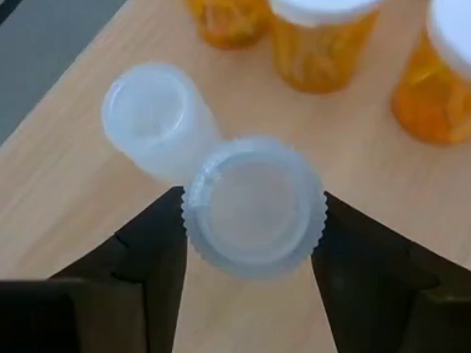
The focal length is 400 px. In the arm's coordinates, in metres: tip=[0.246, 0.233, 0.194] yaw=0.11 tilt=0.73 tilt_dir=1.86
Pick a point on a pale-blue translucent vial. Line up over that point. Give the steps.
Pale-blue translucent vial: pixel (252, 207)
Spot straight below the gripper: (252, 209)
Error right in the picture ≈ 0.002 m
Error up in the picture ≈ -0.004 m
Picture right, in the arm's axes = (cos(yaw), sin(yaw)) = (cos(0.11), sin(0.11)) = (0.994, 0.110)
Picture up, in the arm's axes = (-sin(yaw), cos(yaw)) = (-0.110, 0.994)
Move = error right × picture right + error up × picture up = 0.002 × (0.994, 0.110) + (-0.004) × (-0.110, 0.994) = (0.002, -0.004) m
Goal = tip + move = (0.246, 0.233) + (0.002, -0.004) = (0.248, 0.229) m
Distance to move = √(0.002² + (-0.004)²) = 0.004 m
Lined up to begin with (within 0.02 m)? 0.004 < 0.02, so yes
